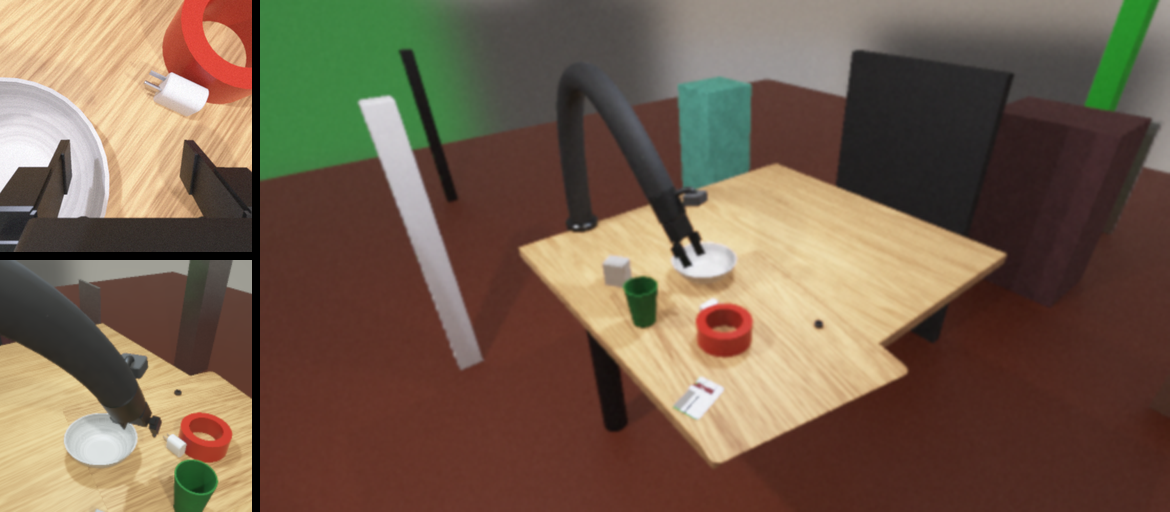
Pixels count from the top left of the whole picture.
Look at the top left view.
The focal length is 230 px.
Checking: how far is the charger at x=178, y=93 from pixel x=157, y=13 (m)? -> 0.109 metres
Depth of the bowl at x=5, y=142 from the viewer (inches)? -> 7.8 inches
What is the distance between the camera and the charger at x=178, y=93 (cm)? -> 20.0 centimetres
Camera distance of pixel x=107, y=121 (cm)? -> 22.2 centimetres
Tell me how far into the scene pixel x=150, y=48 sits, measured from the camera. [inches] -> 9.6 inches
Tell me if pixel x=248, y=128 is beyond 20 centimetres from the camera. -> Yes
